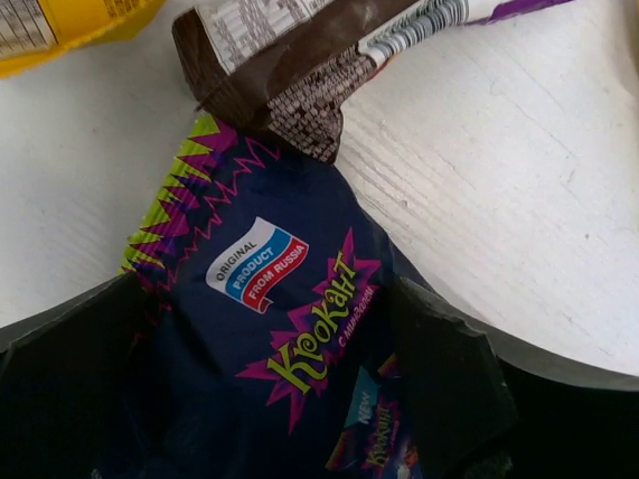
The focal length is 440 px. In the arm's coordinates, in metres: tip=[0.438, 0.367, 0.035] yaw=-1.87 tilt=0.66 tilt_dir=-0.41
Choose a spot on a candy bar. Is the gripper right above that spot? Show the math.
Candy bar: at (359, 30)
Where the gripper would land: (262, 286)
Gap right in the picture ≈ 0.022 m
Gap up in the picture ≈ 0.076 m
Picture right, in the arm's axes = (cos(yaw), sin(yaw)) = (cos(-1.87), sin(-1.87)) = (-0.295, -0.956)
Picture up, in the arm's axes = (-sin(yaw), cos(yaw)) = (0.956, -0.295)
Move = gap right * picture right + gap up * picture up = 0.022 * (-0.295, -0.956) + 0.076 * (0.956, -0.295) = (0.066, -0.043) m
Target = tip + move = (0.438, 0.367) + (0.066, -0.043) = (0.504, 0.324) m
Distance to move = sqrt(0.066^2 + (-0.043)^2) = 0.079 m
Lined up (within 0.02 m)? 0.079 >= 0.02, so no
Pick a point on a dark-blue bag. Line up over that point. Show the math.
Dark-blue bag: at (292, 388)
Where the gripper would land: (262, 286)
Gap right in the picture ≈ 0.006 m
Gap up in the picture ≈ -0.013 m
Picture right, in the arm's axes = (cos(yaw), sin(yaw)) = (cos(-1.87), sin(-1.87)) = (-0.295, -0.956)
Picture up, in the arm's axes = (-sin(yaw), cos(yaw)) = (0.956, -0.295)
Move = gap right * picture right + gap up * picture up = 0.006 * (-0.295, -0.956) + (-0.013) * (0.956, -0.295) = (-0.014, -0.002) m
Target = tip + move = (0.438, 0.367) + (-0.014, -0.002) = (0.424, 0.365) m
Distance to move = sqrt((-0.014)^2 + (-0.002)^2) = 0.014 m
Lined up before moving (within 0.02 m)? 0.014 < 0.02, so yes
